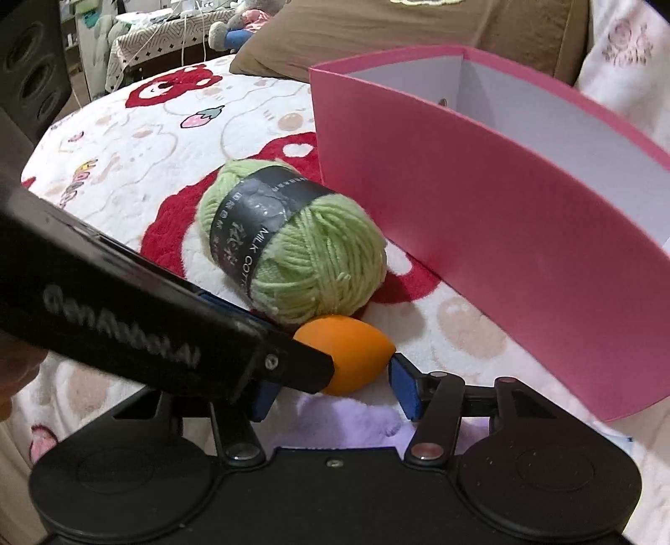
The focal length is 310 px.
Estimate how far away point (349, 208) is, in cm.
14.6
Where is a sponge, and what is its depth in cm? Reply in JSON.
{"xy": [356, 356], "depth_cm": 12.1}
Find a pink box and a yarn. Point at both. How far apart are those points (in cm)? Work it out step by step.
Pink box: pixel (502, 231), depth ≈ 13.2 cm
Yarn: pixel (310, 259), depth ≈ 14.1 cm
Gap in the image plane ≈ 9.2 cm
Depth gap = 14.1 - 13.2 = 0.9 cm
Total distance = √(gap in the image plane² + depth gap²) = √(9.2² + 0.9²) = 9.2 cm
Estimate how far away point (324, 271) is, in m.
0.143
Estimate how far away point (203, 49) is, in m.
0.873
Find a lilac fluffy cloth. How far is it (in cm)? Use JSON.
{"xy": [346, 419], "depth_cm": 13.9}
